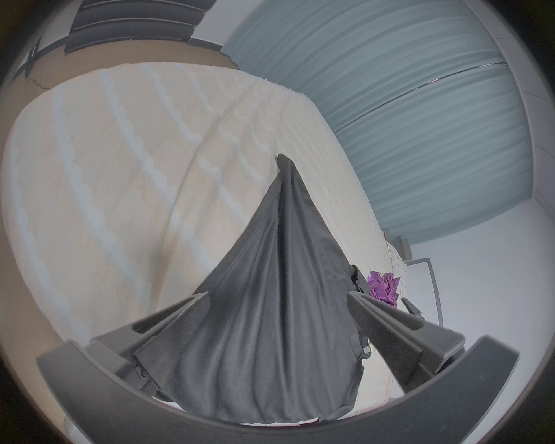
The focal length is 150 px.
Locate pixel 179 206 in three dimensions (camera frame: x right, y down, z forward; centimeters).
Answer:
(-10.3, -1.6, 14.3)

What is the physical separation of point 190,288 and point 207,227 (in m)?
0.07

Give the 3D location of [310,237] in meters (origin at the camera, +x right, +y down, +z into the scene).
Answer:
(0.066, 0.032, 0.291)

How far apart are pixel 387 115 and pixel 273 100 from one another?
127.5 centimetres

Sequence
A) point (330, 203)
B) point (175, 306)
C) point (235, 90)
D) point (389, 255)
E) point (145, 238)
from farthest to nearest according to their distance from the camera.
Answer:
point (389, 255) > point (330, 203) > point (235, 90) > point (145, 238) > point (175, 306)

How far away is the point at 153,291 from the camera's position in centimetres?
10.3

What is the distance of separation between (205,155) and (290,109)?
0.51m

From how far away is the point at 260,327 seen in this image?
0.16m

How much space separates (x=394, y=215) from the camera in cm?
150.2

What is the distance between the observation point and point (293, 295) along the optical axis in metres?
0.21

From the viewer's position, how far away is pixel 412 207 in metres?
1.34

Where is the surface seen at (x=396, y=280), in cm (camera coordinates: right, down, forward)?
(59.7, 29.5, 59.4)

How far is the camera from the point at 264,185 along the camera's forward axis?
0.25 meters

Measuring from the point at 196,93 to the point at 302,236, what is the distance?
0.33m

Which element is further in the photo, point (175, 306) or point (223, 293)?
point (223, 293)

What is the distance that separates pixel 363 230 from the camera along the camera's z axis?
700 millimetres

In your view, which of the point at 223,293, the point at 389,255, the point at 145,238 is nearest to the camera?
the point at 145,238

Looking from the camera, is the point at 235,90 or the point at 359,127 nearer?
the point at 235,90

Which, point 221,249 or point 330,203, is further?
point 330,203

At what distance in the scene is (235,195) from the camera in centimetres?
20.4

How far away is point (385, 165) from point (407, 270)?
3.917ft

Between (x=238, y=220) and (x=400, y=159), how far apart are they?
1.69 metres

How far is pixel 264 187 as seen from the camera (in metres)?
0.25
